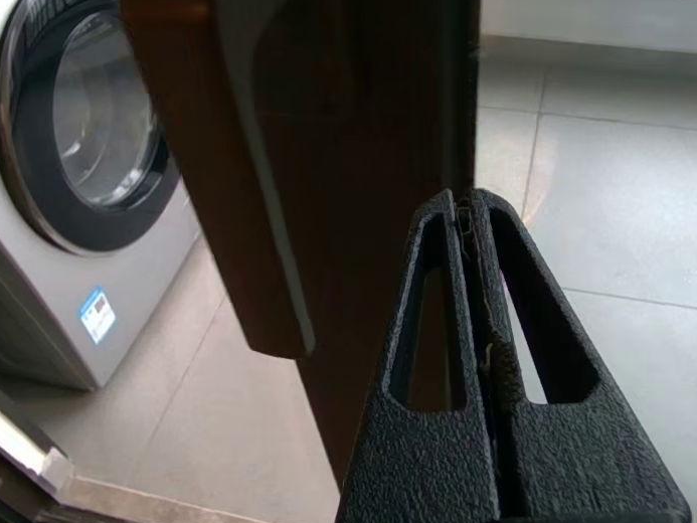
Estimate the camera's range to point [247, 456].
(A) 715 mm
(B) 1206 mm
B
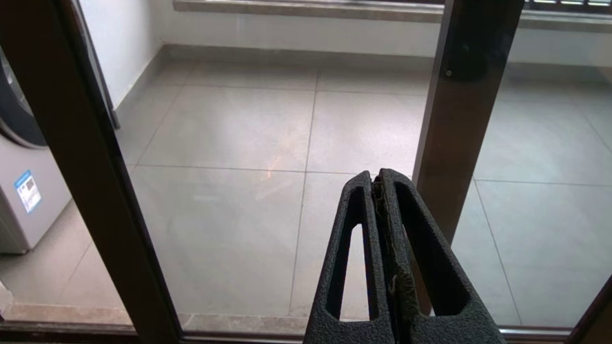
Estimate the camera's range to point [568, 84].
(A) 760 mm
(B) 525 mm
B
